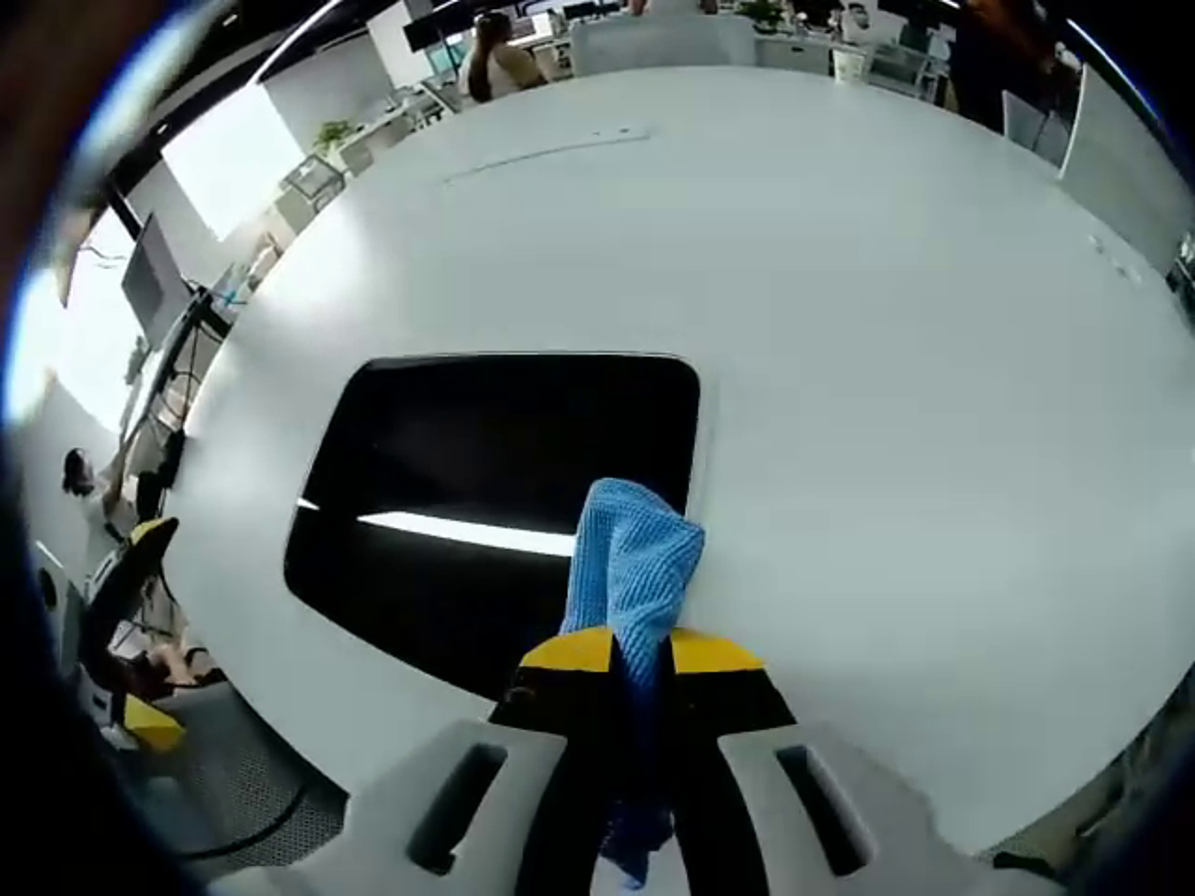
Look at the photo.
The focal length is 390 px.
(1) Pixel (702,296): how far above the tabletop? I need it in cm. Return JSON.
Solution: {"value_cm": 0.0}
